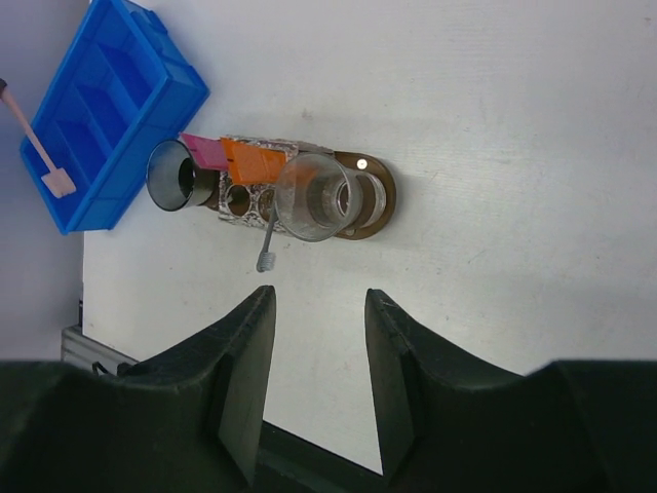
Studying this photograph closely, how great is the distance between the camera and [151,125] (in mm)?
583

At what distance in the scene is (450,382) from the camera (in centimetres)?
6.3

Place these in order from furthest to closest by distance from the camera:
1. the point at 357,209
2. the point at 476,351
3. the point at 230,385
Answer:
1. the point at 476,351
2. the point at 357,209
3. the point at 230,385

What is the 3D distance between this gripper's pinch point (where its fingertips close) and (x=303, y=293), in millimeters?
403

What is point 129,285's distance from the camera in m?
0.73

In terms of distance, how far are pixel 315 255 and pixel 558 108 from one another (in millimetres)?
316

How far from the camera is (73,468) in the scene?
3.6cm

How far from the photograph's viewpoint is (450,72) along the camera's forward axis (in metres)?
0.43

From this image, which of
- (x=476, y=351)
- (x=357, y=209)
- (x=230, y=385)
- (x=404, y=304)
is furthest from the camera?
(x=404, y=304)

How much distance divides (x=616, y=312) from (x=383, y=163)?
0.921 feet

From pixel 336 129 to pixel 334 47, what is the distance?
0.10 m

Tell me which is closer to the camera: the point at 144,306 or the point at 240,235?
the point at 240,235

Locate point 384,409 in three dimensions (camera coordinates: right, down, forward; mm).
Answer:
(15, 41, 102)

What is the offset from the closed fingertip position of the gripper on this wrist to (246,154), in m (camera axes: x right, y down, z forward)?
(-0.072, -0.104, 0.232)

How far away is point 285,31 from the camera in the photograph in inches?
20.83

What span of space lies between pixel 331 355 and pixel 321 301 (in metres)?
0.07

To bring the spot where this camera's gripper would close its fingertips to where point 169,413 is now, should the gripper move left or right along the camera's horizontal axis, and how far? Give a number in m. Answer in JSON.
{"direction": "left", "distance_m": 0.016}

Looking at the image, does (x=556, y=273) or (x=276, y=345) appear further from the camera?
(x=276, y=345)

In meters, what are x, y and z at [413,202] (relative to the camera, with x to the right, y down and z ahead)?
(0.100, -0.049, 0.465)

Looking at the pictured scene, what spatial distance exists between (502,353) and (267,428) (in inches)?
14.04

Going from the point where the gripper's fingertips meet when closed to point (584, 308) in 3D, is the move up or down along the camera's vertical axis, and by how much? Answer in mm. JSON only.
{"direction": "down", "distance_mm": 43}

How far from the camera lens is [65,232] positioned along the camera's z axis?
66.2 centimetres

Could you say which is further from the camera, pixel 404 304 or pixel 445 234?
pixel 404 304

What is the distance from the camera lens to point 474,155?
1.408ft

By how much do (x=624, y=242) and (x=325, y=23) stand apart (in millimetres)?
411

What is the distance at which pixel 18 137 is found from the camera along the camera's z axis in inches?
27.92

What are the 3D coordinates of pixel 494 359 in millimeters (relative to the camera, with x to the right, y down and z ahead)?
(182, 124, 435)
